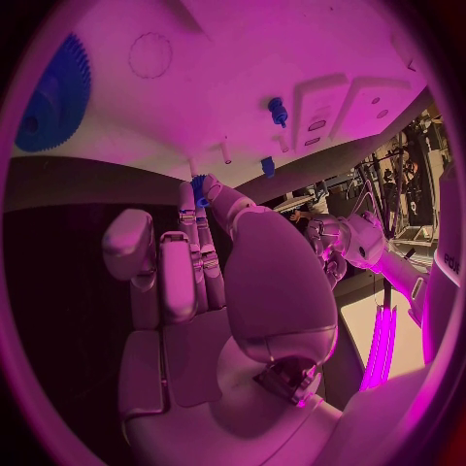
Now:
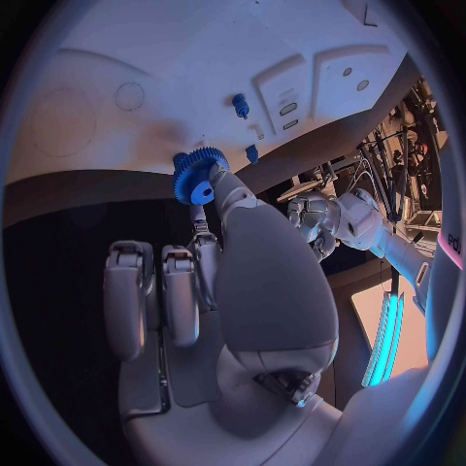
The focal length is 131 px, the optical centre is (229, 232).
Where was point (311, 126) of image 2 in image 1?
[326, 145]
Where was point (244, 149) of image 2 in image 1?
[259, 161]
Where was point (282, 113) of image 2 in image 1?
[310, 128]
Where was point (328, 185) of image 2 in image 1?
[320, 201]
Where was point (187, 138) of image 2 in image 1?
[207, 137]
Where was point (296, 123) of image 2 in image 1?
[317, 141]
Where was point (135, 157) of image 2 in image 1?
[139, 150]
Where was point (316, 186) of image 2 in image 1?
[309, 201]
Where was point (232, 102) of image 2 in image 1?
[268, 106]
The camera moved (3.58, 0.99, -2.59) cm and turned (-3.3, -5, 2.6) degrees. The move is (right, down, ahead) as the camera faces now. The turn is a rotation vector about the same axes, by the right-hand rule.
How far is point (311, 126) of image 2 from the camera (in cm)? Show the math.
In image 1: (326, 145)
Lens distortion: too large to triangulate
Depth ≈ 18.2 cm
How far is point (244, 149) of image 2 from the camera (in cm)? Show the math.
In image 1: (259, 161)
Lens distortion: too large to triangulate
Depth ≈ 21.7 cm
